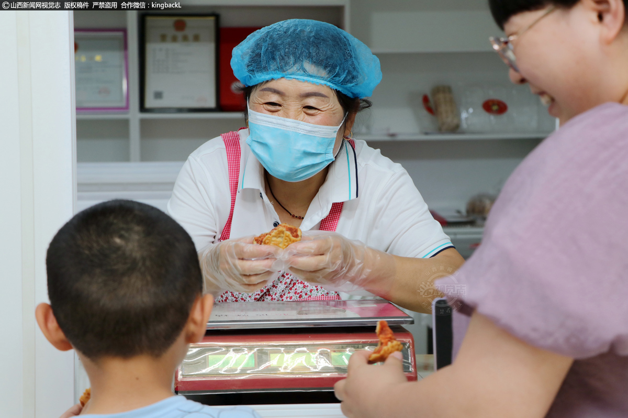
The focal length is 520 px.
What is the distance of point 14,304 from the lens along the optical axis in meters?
0.86

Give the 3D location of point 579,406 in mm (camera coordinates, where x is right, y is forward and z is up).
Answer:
(288, 565, -214)

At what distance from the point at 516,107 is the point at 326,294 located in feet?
8.66

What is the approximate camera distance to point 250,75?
4.53 feet

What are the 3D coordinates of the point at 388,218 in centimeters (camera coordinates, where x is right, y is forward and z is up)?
(21, 147, -3)

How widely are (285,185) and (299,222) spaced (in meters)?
0.11

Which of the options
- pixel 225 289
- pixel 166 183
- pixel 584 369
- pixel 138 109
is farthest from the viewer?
pixel 138 109

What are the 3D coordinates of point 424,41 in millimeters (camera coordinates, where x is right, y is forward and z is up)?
(746, 3529, 1132)

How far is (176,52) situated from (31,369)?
2.88m

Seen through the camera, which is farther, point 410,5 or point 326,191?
point 410,5

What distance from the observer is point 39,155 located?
0.85 meters

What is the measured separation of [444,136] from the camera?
10.8 feet

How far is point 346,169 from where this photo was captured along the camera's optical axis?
1.50 m

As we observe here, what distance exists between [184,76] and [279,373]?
293cm

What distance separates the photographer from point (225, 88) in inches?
134

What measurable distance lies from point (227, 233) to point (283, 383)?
0.70 meters

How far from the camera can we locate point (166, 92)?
340 cm

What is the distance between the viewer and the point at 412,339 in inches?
34.8

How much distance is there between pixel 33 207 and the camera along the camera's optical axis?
0.86 metres

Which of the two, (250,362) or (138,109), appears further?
(138,109)

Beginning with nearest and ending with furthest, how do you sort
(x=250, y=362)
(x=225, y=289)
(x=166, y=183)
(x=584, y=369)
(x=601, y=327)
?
(x=601, y=327)
(x=584, y=369)
(x=250, y=362)
(x=225, y=289)
(x=166, y=183)

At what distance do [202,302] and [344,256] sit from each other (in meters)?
0.58

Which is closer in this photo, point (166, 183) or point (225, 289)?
point (225, 289)
